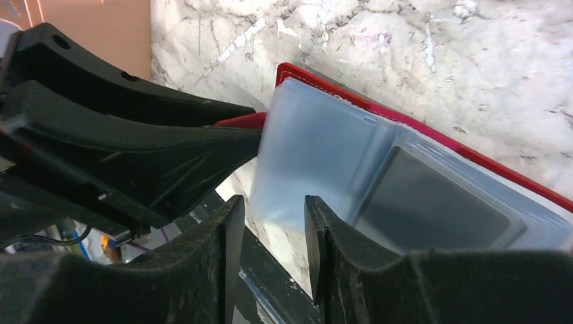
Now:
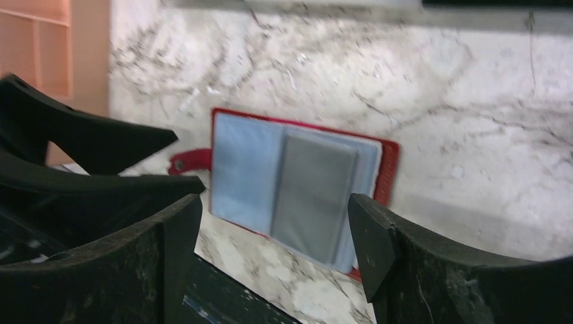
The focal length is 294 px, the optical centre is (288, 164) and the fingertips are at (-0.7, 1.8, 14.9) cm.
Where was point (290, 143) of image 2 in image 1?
[400, 162]
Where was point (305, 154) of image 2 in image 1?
[421, 190]
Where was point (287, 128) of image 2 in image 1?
[398, 132]
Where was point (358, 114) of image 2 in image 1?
[551, 149]
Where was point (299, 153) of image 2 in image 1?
[409, 184]
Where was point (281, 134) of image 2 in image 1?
[384, 138]
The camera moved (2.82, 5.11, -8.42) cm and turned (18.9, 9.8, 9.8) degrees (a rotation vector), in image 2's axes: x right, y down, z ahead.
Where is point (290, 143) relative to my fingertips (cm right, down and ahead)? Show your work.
Match in image 1: (400, 162)
Lens distortion: small
Without the rotation = (400, 162) rotated by (-18.9, -9.8, -9.8) degrees = (355, 245)
Shift in y = 245 - 143 = 102 px
Pixels from centre = 245 - 164 = 81 px
Depth = (focal length * move down - pixels from centre * move ahead) / shift = (294 * 5.11 - 81 * (-8.42)) / 102 = (1502.34 - (-682.02)) / 102 = 2184.36 / 102 = 21.4 cm
Right of the camera = (x - centre x) * depth / focal length = (290 - 288) * 21.4 / 294 = 0.1 cm
Down from the camera = (y - centre y) * depth / focal length = (143 - 164) * 21.4 / 294 = -1.5 cm
Offset = (right, down, depth) - fingertips = (0.1, -1.5, 21.4) - (-0.7, 1.8, 14.9) = (0.8, -3.3, 6.5) cm
Between the fingers? no
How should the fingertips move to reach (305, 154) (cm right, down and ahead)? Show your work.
Match in image 1: (421, 190)
Lens distortion: small
Without the rotation = (421, 190) rotated by (-18.9, -9.8, -9.8) degrees = (382, 269)
Shift in y = 269 - 154 = 115 px
Pixels from centre = 269 - 164 = 105 px
Depth = (focal length * move down - pixels from centre * move ahead) / shift = (294 * 5.11 - 105 * (-8.42)) / 115 = (1502.34 - (-884.1)) / 115 = 2386.44 / 115 = 20.8 cm
Right of the camera = (x - centre x) * depth / focal length = (305 - 288) * 20.8 / 294 = 1.2 cm
Down from the camera = (y - centre y) * depth / focal length = (154 - 164) * 20.8 / 294 = -0.7 cm
Offset = (right, down, depth) - fingertips = (1.2, -0.7, 20.8) - (-0.7, 1.8, 14.9) = (1.9, -2.5, 5.9) cm
Between the fingers? no
